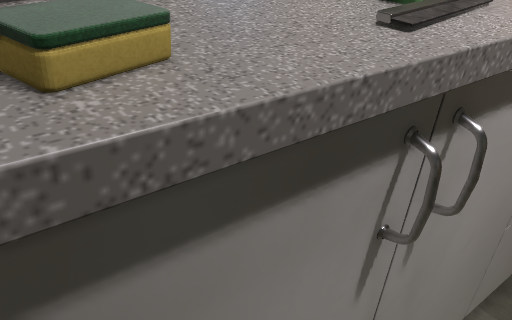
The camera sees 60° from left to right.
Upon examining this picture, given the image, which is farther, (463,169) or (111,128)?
(463,169)

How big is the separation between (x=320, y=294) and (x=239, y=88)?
0.306 metres

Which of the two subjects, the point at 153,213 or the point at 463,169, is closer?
the point at 153,213

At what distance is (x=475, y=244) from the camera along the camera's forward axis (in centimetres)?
81.5

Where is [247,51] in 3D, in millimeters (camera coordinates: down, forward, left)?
(-80, 330, 6)

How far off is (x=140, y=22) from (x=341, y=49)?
0.527 ft

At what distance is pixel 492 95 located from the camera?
548 millimetres

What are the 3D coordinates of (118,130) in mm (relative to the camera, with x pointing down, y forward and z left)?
(-14, 211, 65)

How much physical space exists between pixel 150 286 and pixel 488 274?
929mm

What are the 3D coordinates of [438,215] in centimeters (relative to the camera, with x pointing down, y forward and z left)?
(7.7, 61.9, -25.3)

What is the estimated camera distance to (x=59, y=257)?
0.826ft

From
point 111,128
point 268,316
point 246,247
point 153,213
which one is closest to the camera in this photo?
point 111,128

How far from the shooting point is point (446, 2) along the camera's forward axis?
1.689ft

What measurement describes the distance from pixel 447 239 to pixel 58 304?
1.960 feet

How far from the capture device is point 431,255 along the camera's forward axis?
679mm

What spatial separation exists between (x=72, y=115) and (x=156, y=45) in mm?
87

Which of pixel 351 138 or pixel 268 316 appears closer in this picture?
pixel 351 138

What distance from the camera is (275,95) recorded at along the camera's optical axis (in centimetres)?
26.3

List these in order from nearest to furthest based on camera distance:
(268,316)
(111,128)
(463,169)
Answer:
(111,128), (268,316), (463,169)

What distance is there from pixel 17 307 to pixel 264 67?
20.7 centimetres

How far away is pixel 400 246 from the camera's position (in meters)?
0.580

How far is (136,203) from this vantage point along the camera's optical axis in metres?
0.270

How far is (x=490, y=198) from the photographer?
74.3 centimetres
